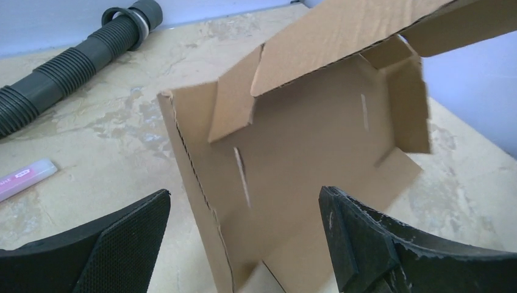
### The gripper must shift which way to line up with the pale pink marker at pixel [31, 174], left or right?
left

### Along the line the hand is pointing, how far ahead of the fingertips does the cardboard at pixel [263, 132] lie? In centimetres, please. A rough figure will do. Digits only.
10

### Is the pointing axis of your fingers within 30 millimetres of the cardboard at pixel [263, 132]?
no

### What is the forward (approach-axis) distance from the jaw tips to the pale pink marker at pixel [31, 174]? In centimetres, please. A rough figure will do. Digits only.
9

